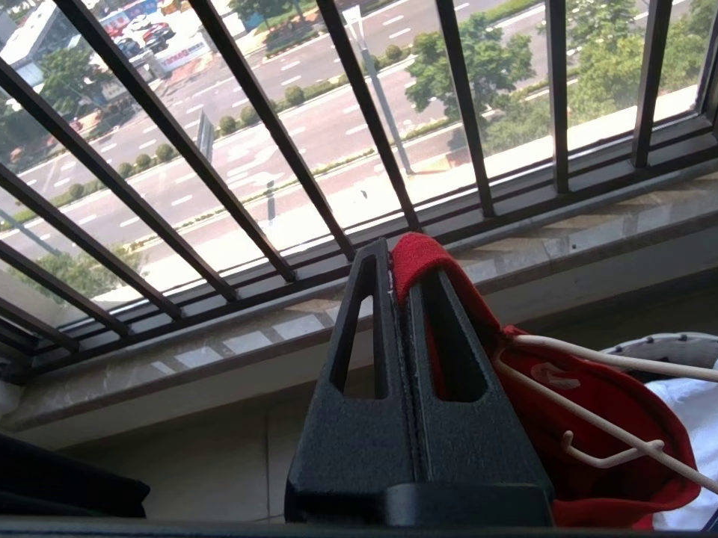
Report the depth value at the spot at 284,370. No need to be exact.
Somewhere near 103 centimeters.
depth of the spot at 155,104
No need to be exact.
The spot at 155,104 sits about 65 centimeters away.
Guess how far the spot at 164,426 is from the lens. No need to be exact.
The depth is 127 centimeters.
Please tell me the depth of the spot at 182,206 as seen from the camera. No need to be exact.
Depth: 83 centimeters.
